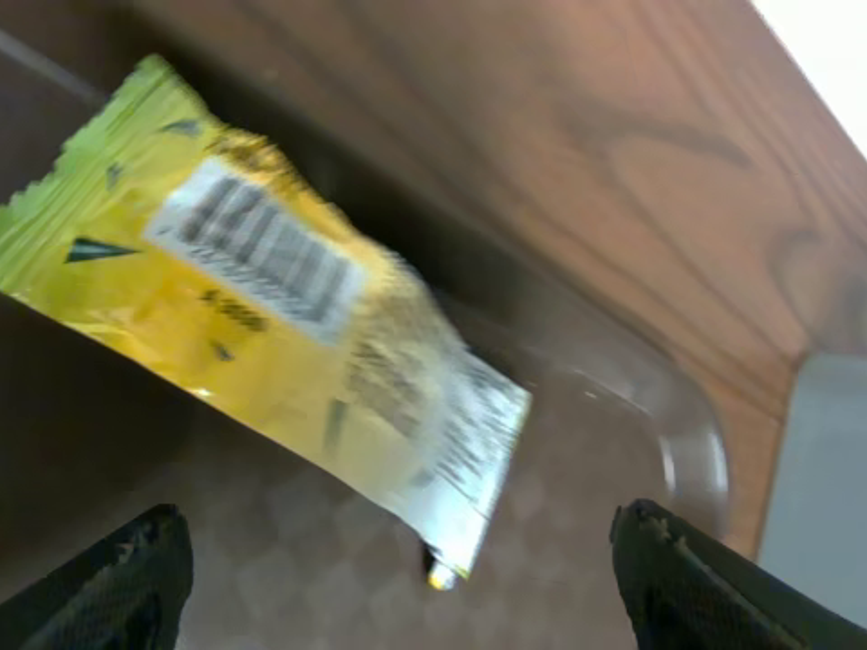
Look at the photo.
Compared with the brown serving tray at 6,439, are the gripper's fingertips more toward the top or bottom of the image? Bottom.
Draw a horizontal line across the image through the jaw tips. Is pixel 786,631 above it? No.
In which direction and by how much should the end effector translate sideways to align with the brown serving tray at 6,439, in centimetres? Left 6.8 cm.
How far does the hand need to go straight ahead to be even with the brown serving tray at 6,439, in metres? 0.012 m.
